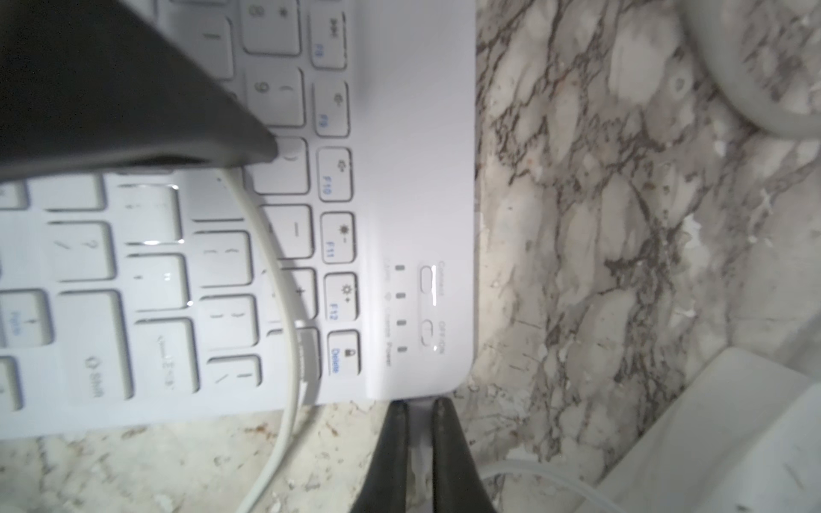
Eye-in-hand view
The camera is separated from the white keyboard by 77 millimetres.
